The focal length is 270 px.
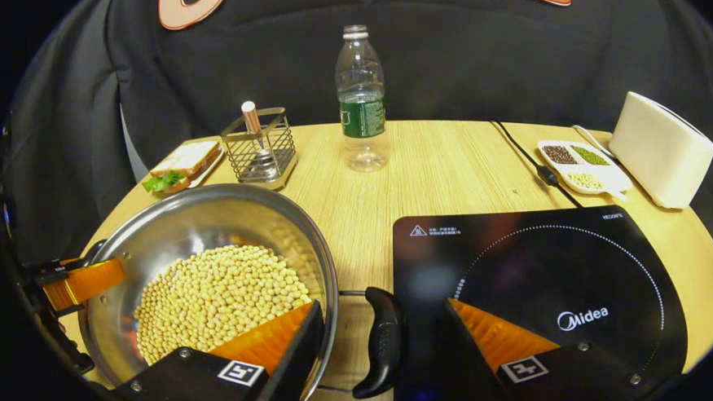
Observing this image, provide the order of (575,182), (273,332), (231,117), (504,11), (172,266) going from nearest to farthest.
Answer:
(273,332) < (172,266) < (575,182) < (504,11) < (231,117)

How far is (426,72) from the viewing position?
1.610 ft

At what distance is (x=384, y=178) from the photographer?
364 mm

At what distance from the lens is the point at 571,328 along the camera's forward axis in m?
0.108

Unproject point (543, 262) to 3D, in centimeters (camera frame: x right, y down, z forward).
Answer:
(14.4, 5.7, 16.1)

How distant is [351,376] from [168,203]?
0.849 feet

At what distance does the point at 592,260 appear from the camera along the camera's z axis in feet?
0.481

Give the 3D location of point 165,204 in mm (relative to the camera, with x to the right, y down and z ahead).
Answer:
(-211, 7, 230)

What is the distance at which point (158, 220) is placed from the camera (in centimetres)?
22.7

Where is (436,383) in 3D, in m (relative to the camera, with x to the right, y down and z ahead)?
(0.042, 0.119, 0.109)

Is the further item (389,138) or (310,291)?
(389,138)

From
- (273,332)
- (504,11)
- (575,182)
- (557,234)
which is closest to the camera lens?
(273,332)

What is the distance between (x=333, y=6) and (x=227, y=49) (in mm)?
273

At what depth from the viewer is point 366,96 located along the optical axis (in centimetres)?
30.2

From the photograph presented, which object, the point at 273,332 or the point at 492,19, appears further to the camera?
the point at 492,19

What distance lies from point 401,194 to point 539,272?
206 mm

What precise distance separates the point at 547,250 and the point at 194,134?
2.576ft

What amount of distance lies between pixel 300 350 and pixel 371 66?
32.5cm

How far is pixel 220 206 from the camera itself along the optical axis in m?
0.245

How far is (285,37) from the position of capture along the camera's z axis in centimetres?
45.6

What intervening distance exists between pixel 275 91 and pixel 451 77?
1.337 feet

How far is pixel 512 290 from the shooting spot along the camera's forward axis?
14.9 centimetres

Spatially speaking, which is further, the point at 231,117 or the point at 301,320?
the point at 231,117
